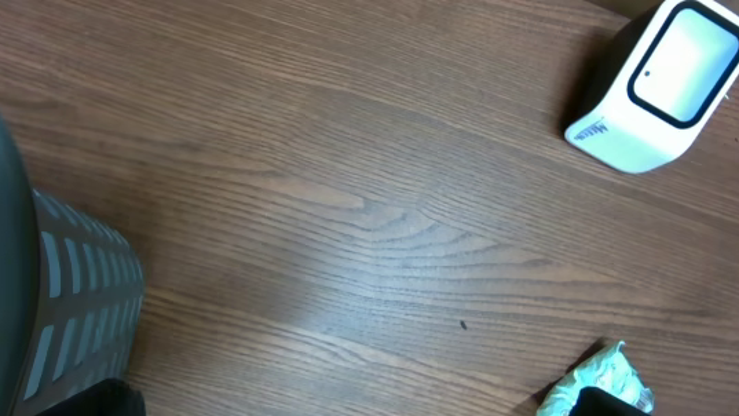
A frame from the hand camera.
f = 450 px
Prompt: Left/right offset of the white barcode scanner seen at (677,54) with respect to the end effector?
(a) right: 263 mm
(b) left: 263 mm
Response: a

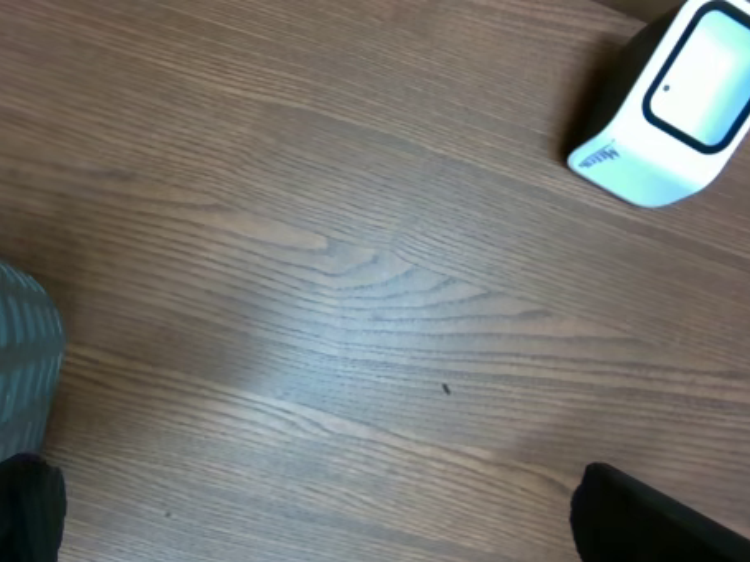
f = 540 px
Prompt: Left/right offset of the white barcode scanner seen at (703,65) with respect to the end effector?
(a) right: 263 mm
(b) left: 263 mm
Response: a

